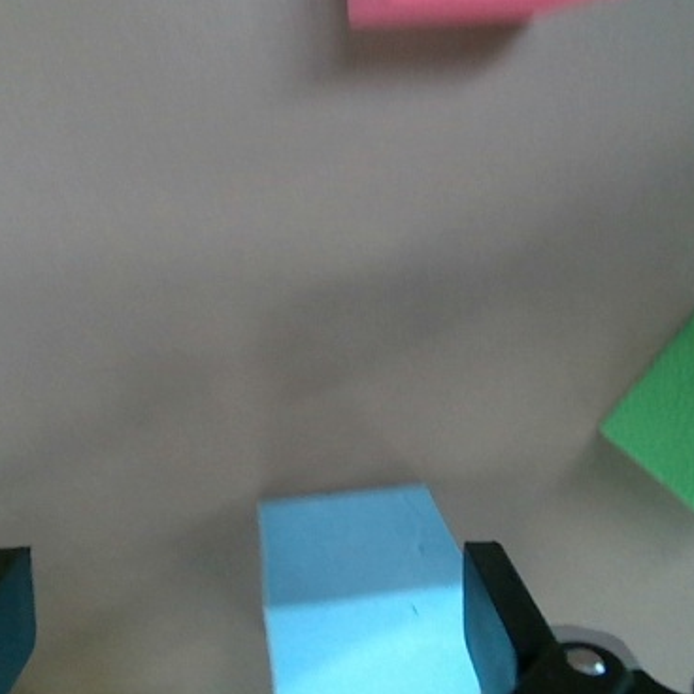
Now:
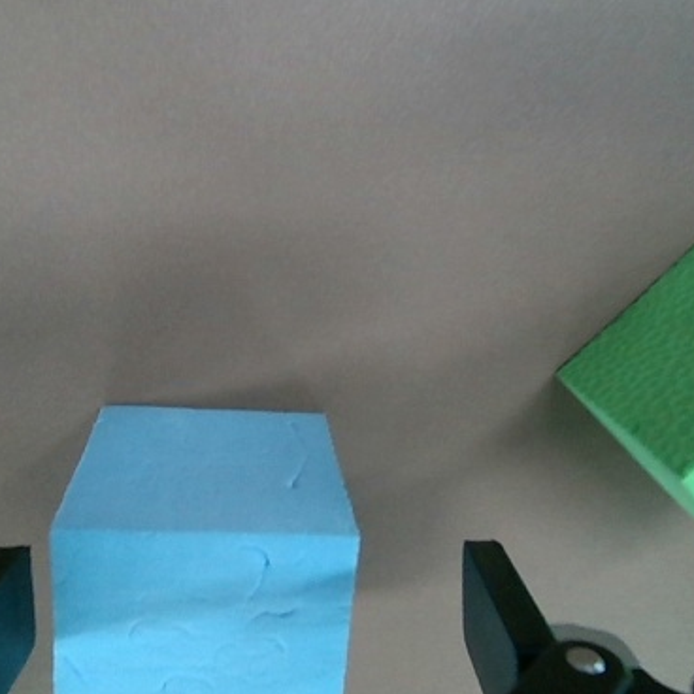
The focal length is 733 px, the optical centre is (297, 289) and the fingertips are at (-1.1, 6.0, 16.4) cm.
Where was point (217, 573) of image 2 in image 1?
[382, 623]
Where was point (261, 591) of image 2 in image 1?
[415, 633]
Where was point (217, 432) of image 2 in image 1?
[351, 514]
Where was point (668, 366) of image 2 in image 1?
[681, 420]
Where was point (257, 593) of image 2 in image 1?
[413, 635]
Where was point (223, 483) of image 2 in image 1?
[369, 555]
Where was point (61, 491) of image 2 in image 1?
[256, 577]
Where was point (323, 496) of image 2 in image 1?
[444, 556]
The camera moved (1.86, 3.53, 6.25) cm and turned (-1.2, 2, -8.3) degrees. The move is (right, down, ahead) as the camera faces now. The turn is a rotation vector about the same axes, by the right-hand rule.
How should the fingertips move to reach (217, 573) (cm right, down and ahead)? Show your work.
In image 1: (382, 623)
Lens distortion: small
Corrected for the turn = (382, 623) rotated by (1.2, -2, 8.3) degrees = (308, 611)
Parallax in x = 308 - 217 = 91 px
Pixels from centre = 308 - 297 = 11 px
Depth = (focal length * move right - pixels from centre * move ahead) / parallax = (733 * 1.86 - 11 * 6.25) / 91 = (1363.38 - 68.75) / 91 = 1294.63 / 91 = 14.2 cm
Right of the camera = (x - centre x) * depth / focal length = (217 - 297) * 14.2 / 733 = -1.5 cm
Down from the camera = (y - centre y) * depth / focal length = (573 - 289) * 14.2 / 733 = 5.5 cm
From the fingertips = (right, down, depth) - fingertips = (-1.5, 5.5, 14.2) - (-1.1, 6.0, 16.4) = (-0.4, -0.5, -2.2) cm
Is that point where the fingertips would close? yes
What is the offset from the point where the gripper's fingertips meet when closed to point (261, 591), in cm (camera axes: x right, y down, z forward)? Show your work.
In image 1: (415, 633)
Lens distortion: small
Corrected for the turn = (415, 633) rotated by (1.2, -2, 8.3) degrees = (339, 625)
Parallax in x = 339 - 261 = 78 px
Pixels from centre = 339 - 297 = 42 px
Depth = (focal length * move right - pixels from centre * move ahead) / parallax = (733 * 1.86 - 42 * 6.25) / 78 = (1363.38 - 262.5) / 78 = 1100.88 / 78 = 14.1 cm
Right of the camera = (x - centre x) * depth / focal length = (261 - 297) * 14.1 / 733 = -0.7 cm
Down from the camera = (y - centre y) * depth / focal length = (591 - 289) * 14.1 / 733 = 5.8 cm
From the fingertips = (right, down, depth) - fingertips = (-0.7, 5.8, 14.1) - (-1.1, 6.0, 16.4) = (0.4, -0.2, -2.3) cm
Is that point where the fingertips would close? yes
